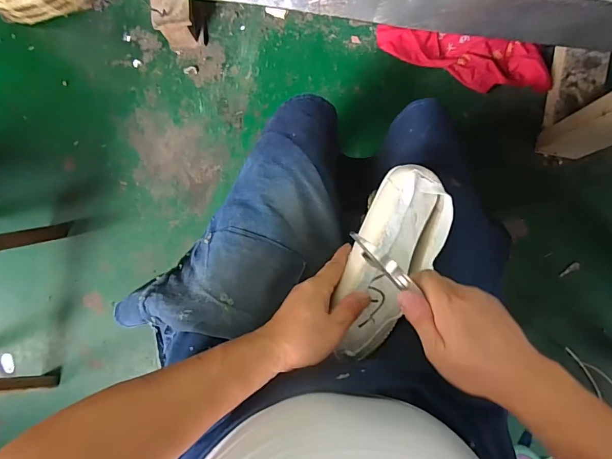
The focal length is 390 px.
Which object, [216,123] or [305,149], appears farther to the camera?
[216,123]

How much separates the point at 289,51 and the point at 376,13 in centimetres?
76.1

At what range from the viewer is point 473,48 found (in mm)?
959

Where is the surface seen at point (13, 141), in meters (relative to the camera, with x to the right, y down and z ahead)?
(-0.798, -0.239, 1.068)

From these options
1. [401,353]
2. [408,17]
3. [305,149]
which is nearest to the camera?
[408,17]

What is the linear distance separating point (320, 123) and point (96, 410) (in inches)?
15.44

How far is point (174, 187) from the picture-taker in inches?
39.77

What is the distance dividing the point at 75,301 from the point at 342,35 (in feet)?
3.188

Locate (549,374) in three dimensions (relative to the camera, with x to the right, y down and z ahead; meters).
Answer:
(0.192, 0.114, 0.311)

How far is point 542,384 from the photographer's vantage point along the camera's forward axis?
12.09 inches

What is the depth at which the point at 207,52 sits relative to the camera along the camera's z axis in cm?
104.5

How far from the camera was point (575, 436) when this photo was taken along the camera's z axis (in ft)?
0.958

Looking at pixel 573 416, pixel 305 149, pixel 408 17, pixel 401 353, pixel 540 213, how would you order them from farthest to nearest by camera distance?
pixel 540 213
pixel 305 149
pixel 401 353
pixel 408 17
pixel 573 416

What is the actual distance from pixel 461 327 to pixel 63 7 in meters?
1.242

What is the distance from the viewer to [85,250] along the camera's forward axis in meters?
1.008

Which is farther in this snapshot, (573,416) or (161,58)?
(161,58)

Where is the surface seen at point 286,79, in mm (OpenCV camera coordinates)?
(-52, -391, 1021)

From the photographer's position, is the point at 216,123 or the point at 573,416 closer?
the point at 573,416

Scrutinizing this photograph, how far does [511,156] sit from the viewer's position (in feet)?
3.262

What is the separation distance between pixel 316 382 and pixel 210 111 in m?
0.837

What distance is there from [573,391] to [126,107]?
43.35 inches

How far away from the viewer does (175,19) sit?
954 mm

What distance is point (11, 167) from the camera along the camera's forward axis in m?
1.067
